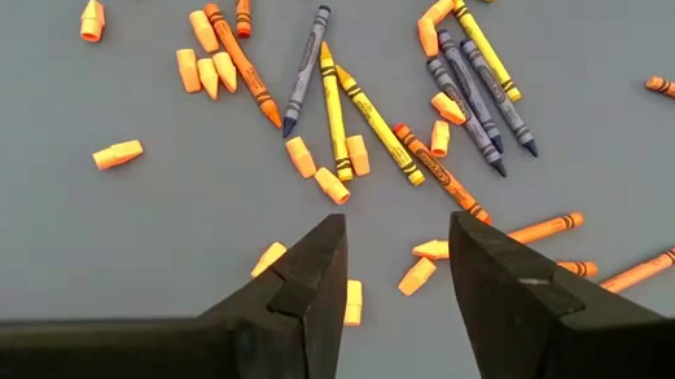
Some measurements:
If something struck the yellow crayon at <464, 14> on its left as seen in the photo, would the yellow crayon at <464, 14> move toward the middle or the edge of the frame?

the edge

If a zoomed-in crop is centered on the orange crayon at <245, 66> and I want it on the yellow crayon at <464, 14> instead, which way do I slide the crop, right or left?

right

